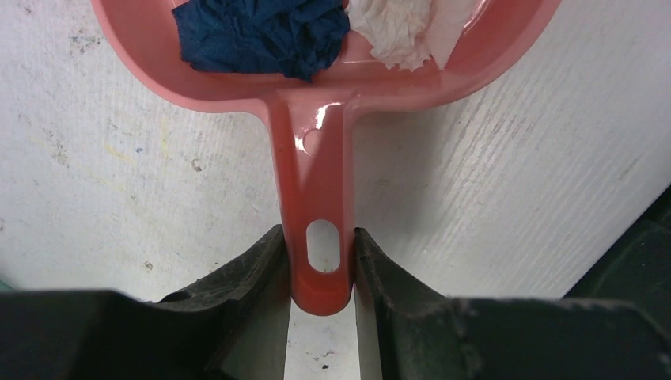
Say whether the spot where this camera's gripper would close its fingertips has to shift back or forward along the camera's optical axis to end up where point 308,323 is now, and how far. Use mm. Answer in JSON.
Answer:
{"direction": "forward", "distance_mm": 40}

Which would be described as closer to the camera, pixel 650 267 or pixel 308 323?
pixel 650 267

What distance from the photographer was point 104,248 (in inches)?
7.89

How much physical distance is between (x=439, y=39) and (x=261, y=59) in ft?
0.203

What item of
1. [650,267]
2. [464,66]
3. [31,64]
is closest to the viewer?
[464,66]

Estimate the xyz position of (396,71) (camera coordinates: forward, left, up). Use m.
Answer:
(0.120, -0.022, 0.043)

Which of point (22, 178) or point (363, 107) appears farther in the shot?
point (22, 178)

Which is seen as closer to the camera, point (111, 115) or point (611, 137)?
point (611, 137)

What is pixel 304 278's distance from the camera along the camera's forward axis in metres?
0.130

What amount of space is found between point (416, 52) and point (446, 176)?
5.0 centimetres

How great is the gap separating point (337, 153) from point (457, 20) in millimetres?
57

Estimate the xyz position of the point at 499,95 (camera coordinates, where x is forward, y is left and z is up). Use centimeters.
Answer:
(12.2, -6.0, 3.6)

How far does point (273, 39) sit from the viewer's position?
115 mm

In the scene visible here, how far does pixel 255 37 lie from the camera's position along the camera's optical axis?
4.61 inches

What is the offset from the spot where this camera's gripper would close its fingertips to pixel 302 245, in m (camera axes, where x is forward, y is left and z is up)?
(-0.021, 0.006, -0.002)

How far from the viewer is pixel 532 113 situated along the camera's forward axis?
0.122 metres

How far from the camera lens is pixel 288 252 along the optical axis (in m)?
0.121

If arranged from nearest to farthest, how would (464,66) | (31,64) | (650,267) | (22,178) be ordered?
(464,66)
(650,267)
(31,64)
(22,178)

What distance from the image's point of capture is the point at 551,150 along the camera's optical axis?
12.6 centimetres

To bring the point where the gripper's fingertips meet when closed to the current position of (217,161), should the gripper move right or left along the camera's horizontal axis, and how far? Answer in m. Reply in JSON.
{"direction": "left", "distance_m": 0.049}

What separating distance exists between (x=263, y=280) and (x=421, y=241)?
0.287 ft

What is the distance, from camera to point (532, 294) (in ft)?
0.498

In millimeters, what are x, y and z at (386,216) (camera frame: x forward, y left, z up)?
(152, -23, -10)

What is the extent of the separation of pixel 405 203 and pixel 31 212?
219mm

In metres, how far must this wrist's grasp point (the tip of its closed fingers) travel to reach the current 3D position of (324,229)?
0.003

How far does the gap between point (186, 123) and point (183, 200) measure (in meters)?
0.041

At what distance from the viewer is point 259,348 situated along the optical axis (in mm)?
80
